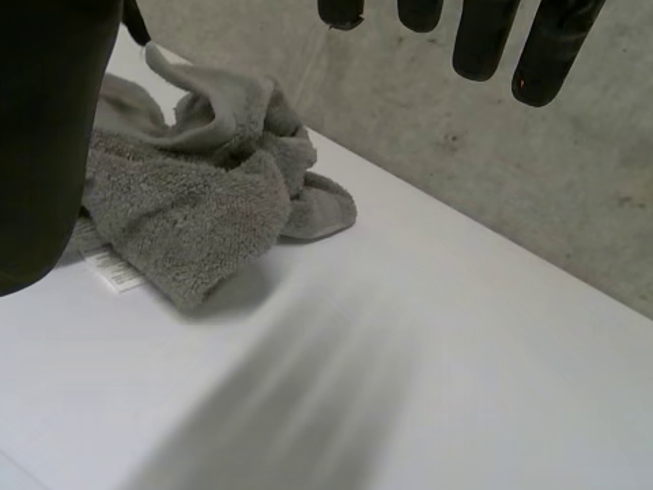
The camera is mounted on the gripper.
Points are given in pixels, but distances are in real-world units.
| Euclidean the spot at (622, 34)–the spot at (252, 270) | 17.9 inches |
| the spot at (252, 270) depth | 15.7 inches |
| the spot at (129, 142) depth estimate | 12.8 inches |
